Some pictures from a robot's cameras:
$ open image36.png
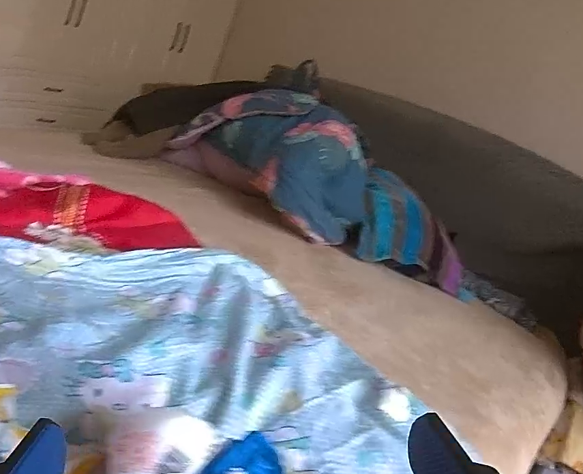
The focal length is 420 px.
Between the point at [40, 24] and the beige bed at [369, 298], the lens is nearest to the beige bed at [369, 298].
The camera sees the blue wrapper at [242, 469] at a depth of 25.4 cm.
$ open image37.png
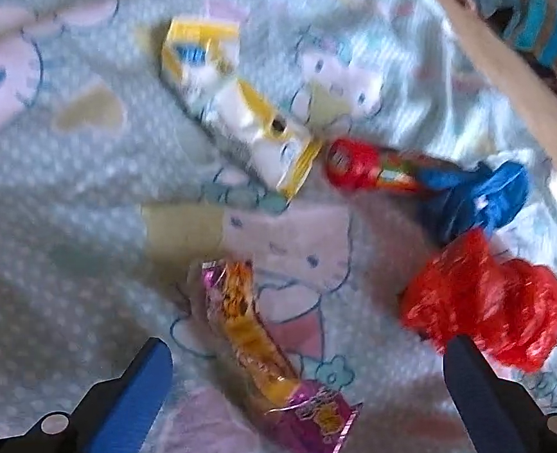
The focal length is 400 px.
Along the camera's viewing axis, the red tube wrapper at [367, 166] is 21.0 cm out.
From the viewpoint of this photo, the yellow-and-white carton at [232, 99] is 18.3 cm away.
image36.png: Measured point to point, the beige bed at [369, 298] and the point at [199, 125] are 92.6 cm apart.
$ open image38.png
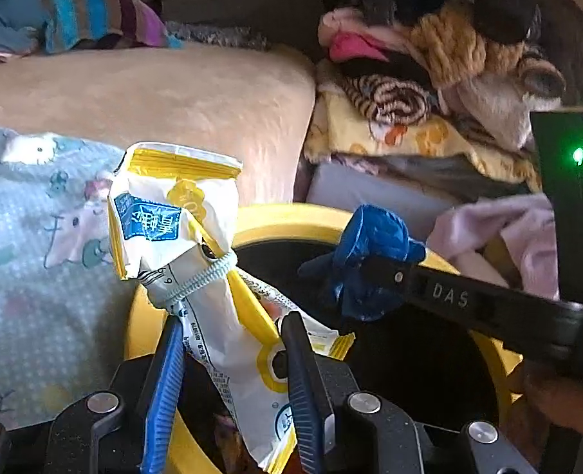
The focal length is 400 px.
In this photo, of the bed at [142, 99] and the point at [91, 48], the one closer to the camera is the bed at [142, 99].
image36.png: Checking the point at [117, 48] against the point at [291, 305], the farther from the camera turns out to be the point at [117, 48].
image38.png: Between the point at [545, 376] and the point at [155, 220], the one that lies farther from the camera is the point at [545, 376].
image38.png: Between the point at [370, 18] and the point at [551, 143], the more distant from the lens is the point at [370, 18].
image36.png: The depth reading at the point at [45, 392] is 27.1 cm.
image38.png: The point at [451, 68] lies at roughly 81.0 cm from the camera.
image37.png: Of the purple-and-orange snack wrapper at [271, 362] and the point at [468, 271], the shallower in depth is the purple-and-orange snack wrapper at [271, 362].
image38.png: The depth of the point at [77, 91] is 59.4 cm.
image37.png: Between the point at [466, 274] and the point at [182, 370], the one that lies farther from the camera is the point at [466, 274].
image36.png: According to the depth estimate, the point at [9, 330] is 31.1 cm from the camera.
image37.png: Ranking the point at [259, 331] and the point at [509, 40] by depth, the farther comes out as the point at [509, 40].
